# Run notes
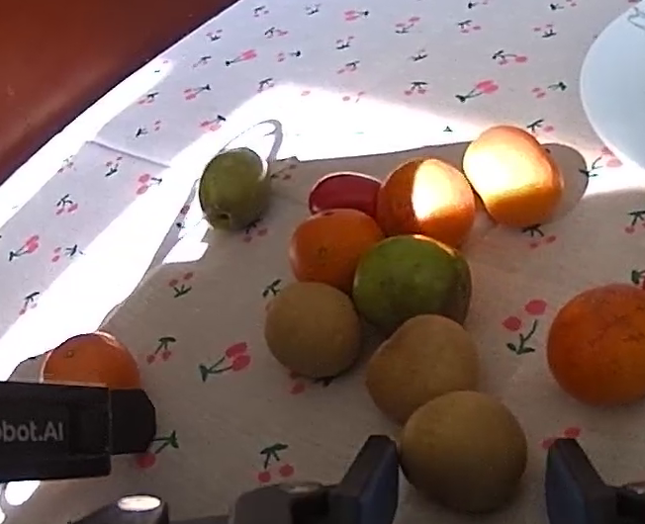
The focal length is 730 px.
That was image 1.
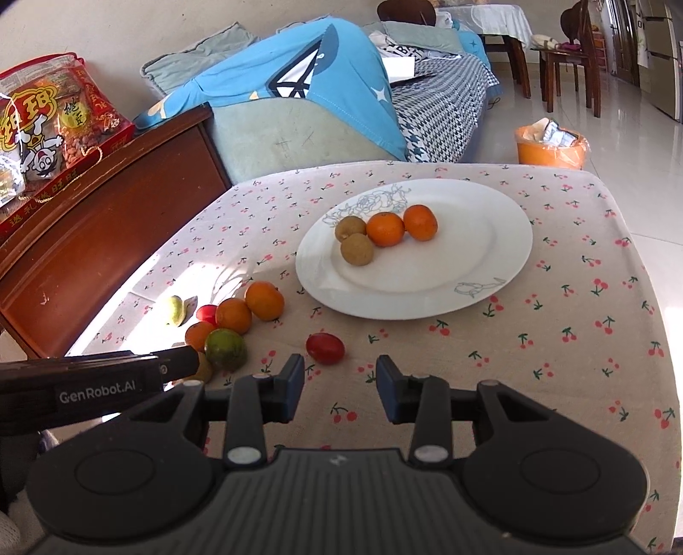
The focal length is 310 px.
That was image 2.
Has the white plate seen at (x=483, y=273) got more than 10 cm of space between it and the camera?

yes

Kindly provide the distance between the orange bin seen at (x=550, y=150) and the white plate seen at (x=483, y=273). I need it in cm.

59.4

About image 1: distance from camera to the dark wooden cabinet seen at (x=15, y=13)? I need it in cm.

38.1

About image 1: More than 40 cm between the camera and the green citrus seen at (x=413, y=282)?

no

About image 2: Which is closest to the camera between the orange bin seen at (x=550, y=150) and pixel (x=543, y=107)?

orange bin seen at (x=550, y=150)

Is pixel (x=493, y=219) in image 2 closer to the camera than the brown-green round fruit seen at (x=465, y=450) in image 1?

no

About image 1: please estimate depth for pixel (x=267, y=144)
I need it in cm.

32.4

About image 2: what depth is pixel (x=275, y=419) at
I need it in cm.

9.0

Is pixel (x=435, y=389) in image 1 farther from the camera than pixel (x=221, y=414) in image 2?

yes

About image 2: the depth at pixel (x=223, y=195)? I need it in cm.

52.9

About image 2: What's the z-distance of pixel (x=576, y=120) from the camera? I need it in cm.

128.1

